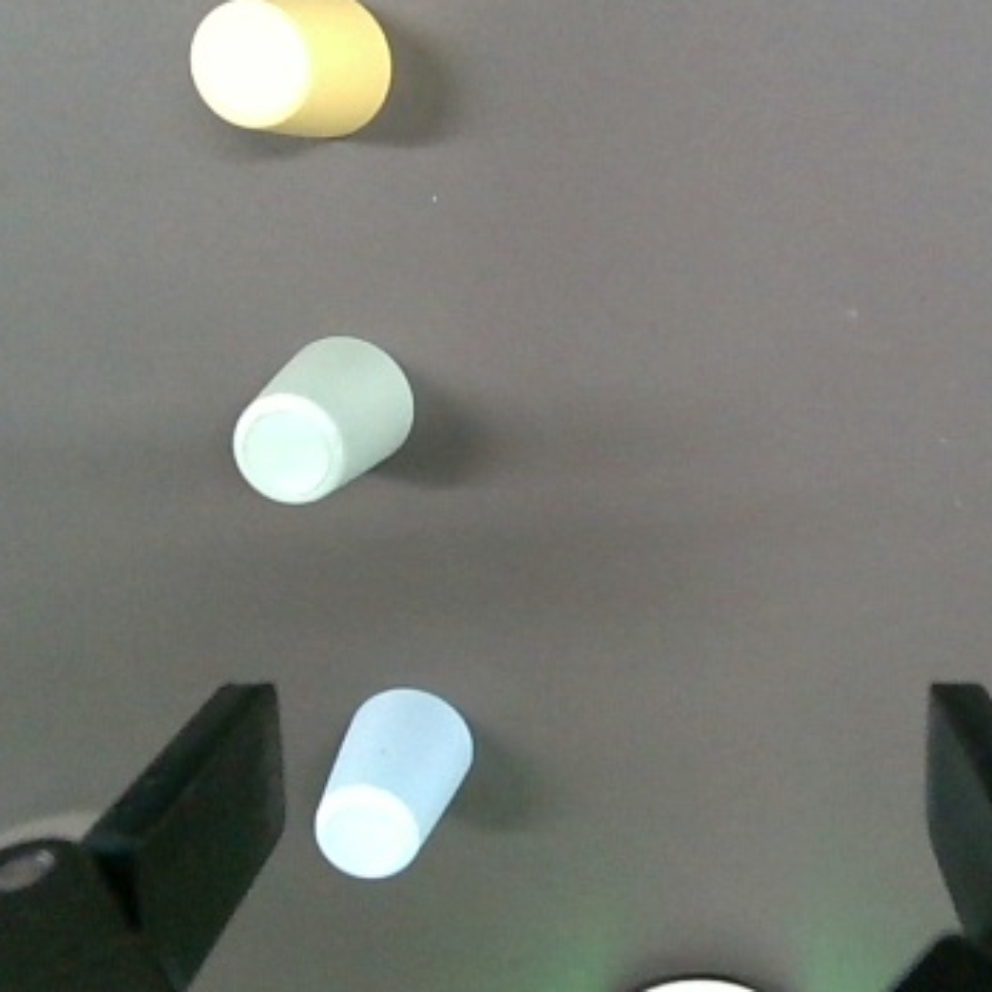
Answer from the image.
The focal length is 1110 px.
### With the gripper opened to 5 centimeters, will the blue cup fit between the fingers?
no

